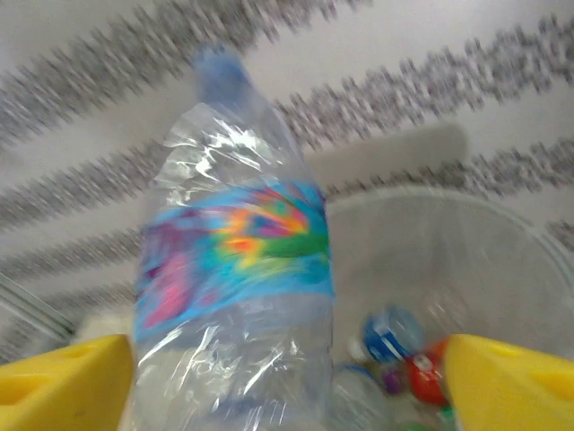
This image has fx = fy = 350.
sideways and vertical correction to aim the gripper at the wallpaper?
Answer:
right 14.9 cm, up 4.2 cm
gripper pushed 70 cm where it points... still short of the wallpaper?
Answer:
no
